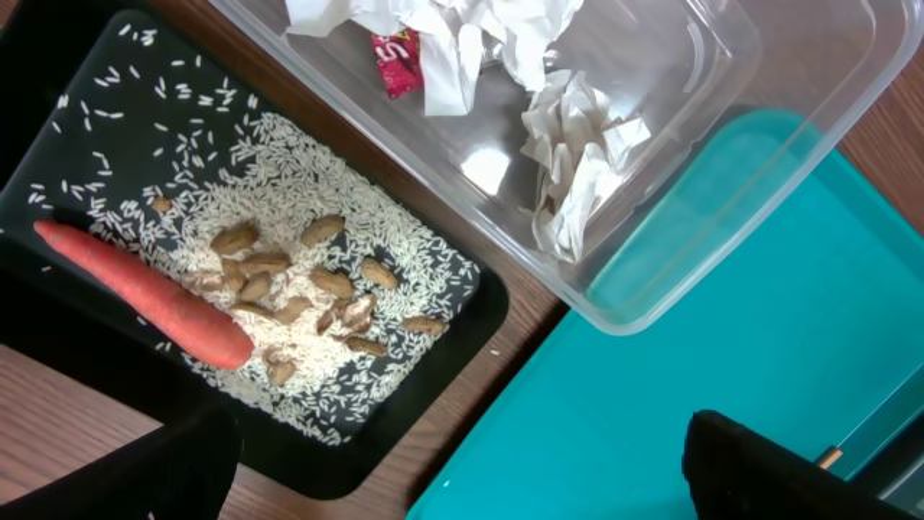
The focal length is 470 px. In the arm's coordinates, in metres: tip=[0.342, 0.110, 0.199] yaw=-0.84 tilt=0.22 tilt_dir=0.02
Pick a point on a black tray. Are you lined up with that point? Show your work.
Black tray: at (94, 348)
Going straight down, the gripper lands at: (413, 222)
Error right in the image ≈ -0.189 m
Error up in the image ≈ -0.068 m
Image right, in the arm's axes = (cos(yaw), sin(yaw)) = (cos(-0.84), sin(-0.84)) = (0.667, -0.745)
Image up, in the arm's axes = (-sin(yaw), cos(yaw)) = (0.745, 0.667)
Move = error right × image right + error up × image up = -0.189 × (0.667, -0.745) + (-0.068) × (0.745, 0.667) = (-0.177, 0.095) m
Target = tip + move = (0.342, 0.110) + (-0.177, 0.095) = (0.165, 0.205) m
Distance to move = √((-0.177)² + 0.095²) = 0.201 m
Lined up (within 0.02 m)? 0.201 ≥ 0.02, so no
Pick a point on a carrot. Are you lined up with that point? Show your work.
Carrot: at (197, 325)
Going straight down, the gripper lands at: (413, 222)
Error right in the image ≈ -0.127 m
Error up in the image ≈ -0.054 m
Image right, in the arm's axes = (cos(yaw), sin(yaw)) = (cos(-0.84), sin(-0.84)) = (0.667, -0.745)
Image up, in the arm's axes = (-sin(yaw), cos(yaw)) = (0.745, 0.667)
Move = error right × image right + error up × image up = -0.127 × (0.667, -0.745) + (-0.054) × (0.745, 0.667) = (-0.125, 0.059) m
Target = tip + move = (0.342, 0.110) + (-0.125, 0.059) = (0.217, 0.169) m
Distance to move = √((-0.125)² + 0.059²) = 0.138 m
Lined up (within 0.02 m)? 0.138 ≥ 0.02, so no
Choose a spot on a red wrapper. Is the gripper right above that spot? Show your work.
Red wrapper: at (396, 48)
Going straight down, the gripper lands at: (413, 222)
Error right in the image ≈ -0.009 m
Error up in the image ≈ 0.094 m
Image right, in the arm's axes = (cos(yaw), sin(yaw)) = (cos(-0.84), sin(-0.84)) = (0.667, -0.745)
Image up, in the arm's axes = (-sin(yaw), cos(yaw)) = (0.745, 0.667)
Move = error right × image right + error up × image up = -0.009 × (0.667, -0.745) + 0.094 × (0.745, 0.667) = (0.064, 0.069) m
Target = tip + move = (0.342, 0.110) + (0.064, 0.069) = (0.406, 0.179) m
Distance to move = √(0.064² + 0.069²) = 0.094 m
Lined up (within 0.02 m)? 0.094 ≥ 0.02, so no
